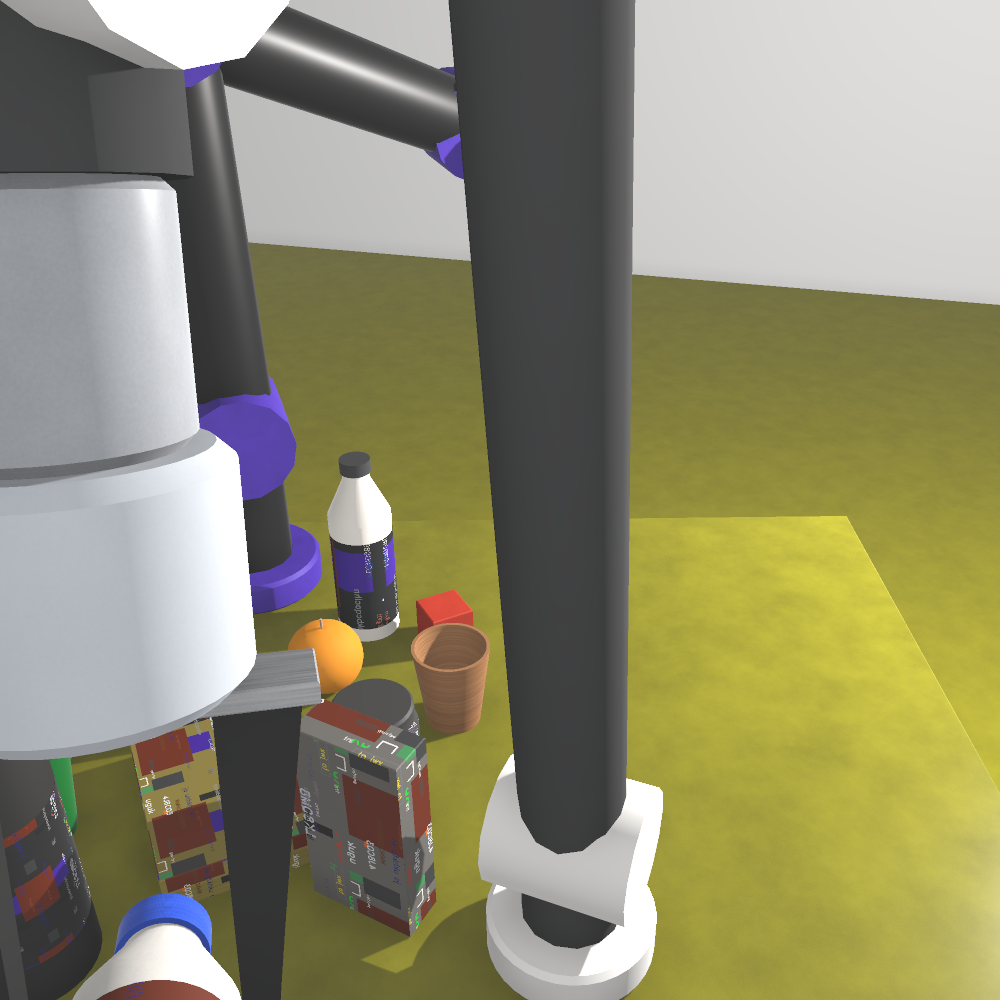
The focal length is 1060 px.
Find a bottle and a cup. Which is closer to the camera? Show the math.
Bottle: at (363, 552), depth ~ 101.8 cm
Cup: at (456, 687), depth ~ 91.4 cm
Depths: 91.4 < 101.8
Answer: cup
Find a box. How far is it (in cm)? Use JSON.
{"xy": [367, 814], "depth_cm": 72.2}
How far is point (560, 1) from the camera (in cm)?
36.9
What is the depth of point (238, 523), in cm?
24.5
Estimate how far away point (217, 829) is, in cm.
81.3
